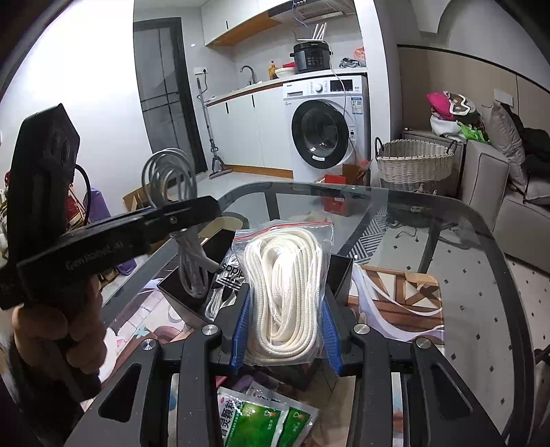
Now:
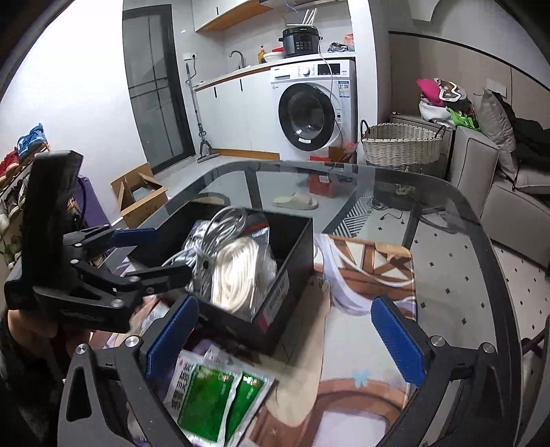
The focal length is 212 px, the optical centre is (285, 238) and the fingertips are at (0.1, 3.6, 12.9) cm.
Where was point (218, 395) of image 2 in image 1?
[264, 431]
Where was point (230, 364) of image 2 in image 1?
[275, 400]
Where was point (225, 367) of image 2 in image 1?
[271, 403]
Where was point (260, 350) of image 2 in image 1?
[298, 386]
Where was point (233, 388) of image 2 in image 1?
[280, 423]
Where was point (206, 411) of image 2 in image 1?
[252, 445]
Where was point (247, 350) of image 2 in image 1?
[289, 387]
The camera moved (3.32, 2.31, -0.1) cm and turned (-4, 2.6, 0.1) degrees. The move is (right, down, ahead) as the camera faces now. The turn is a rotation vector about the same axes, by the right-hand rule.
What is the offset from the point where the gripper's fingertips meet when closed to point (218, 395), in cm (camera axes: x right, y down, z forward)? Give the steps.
In image 1: (264, 431)
Lens distortion: too large to triangulate
Estimated depth: about 13.4 cm
Right of the camera: about -5.6 cm
Down from the camera: about 13.2 cm
From the fingertips = (right, down, depth) - fingertips = (-5.6, 13.2, 13.4) - (0.1, 3.6, 12.9) = (-5.7, 9.6, 0.5) cm
Between the fingers? no
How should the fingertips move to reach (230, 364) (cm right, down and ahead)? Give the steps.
In image 1: (275, 400)
Lens distortion: too large to triangulate
Estimated depth: about 15.9 cm
Right of the camera: about -4.8 cm
Down from the camera: about 11.3 cm
From the fingertips = (right, down, depth) - fingertips = (-4.8, 11.3, 15.9) - (0.1, 3.6, 12.9) = (-4.9, 7.7, 3.0) cm
Between the fingers? no
